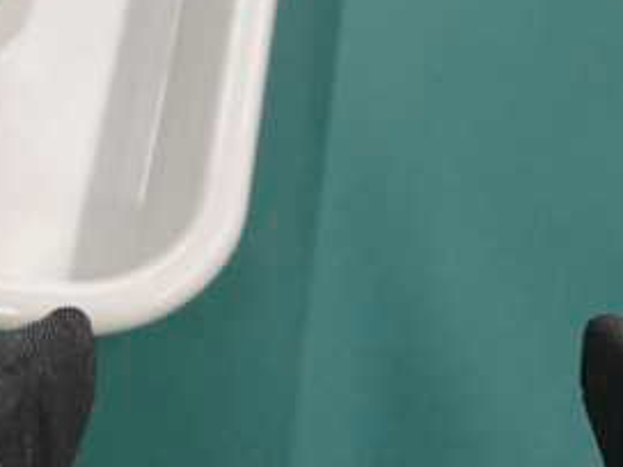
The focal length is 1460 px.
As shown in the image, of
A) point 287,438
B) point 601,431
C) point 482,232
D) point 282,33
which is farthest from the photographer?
point 282,33

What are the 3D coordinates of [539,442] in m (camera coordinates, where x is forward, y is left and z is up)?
(0.310, -0.049, -0.045)

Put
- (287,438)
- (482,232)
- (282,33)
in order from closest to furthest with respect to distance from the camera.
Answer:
(287,438) → (482,232) → (282,33)

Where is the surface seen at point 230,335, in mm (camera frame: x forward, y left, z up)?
(322, 18, -23)

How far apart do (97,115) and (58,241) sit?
0.036 metres

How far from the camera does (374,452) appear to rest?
30.8 centimetres

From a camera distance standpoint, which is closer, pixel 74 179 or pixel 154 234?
pixel 154 234

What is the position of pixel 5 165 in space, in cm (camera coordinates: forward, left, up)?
(34.3, 7.2, 1.6)

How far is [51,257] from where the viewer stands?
0.330m

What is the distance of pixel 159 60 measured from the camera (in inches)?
14.23

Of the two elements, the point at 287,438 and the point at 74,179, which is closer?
the point at 287,438

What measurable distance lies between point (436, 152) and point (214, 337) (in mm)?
73

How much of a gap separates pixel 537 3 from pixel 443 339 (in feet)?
0.338

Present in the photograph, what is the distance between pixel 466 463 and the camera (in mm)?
307

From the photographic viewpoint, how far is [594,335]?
0.520 feet

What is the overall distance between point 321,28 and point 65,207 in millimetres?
82

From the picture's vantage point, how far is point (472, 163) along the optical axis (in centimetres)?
34.9

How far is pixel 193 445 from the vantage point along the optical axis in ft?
1.009

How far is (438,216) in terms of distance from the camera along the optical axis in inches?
13.41

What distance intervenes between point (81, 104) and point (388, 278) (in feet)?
0.284

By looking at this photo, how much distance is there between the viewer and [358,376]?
12.49 inches

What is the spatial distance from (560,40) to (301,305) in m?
0.102

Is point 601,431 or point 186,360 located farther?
point 186,360
